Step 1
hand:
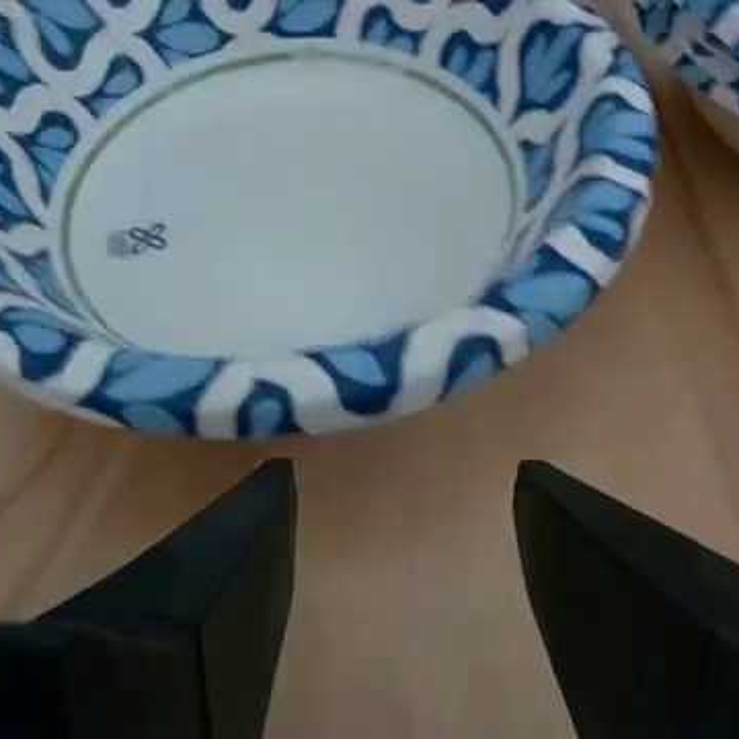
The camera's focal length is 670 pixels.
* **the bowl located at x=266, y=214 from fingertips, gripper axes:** 3.2 centimeters left; 3.1 centimeters up; 9.7 centimeters forward
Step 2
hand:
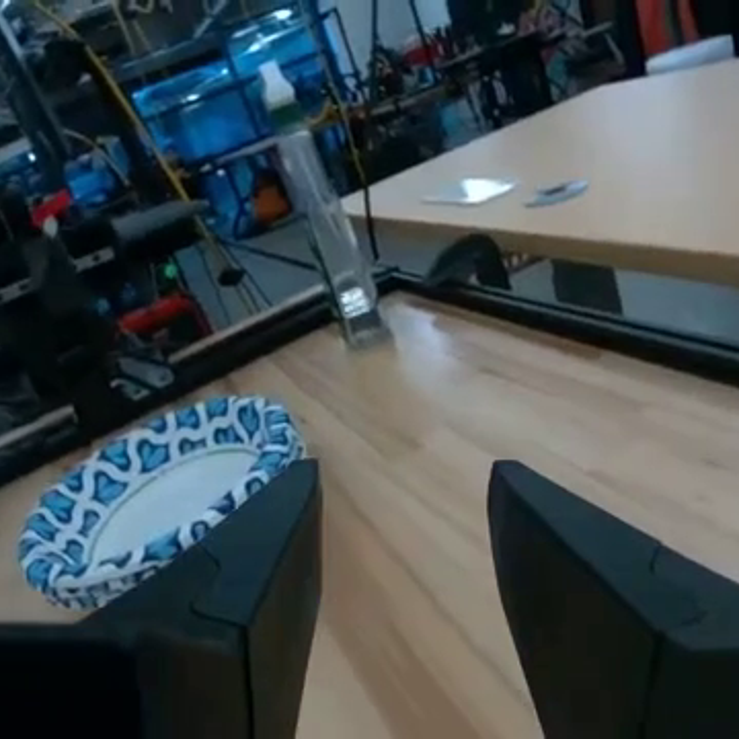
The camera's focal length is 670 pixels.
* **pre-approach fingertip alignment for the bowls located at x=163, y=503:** 13.3 centimeters left; 19.1 centimeters down
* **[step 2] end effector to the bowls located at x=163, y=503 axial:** 30.3 centimeters
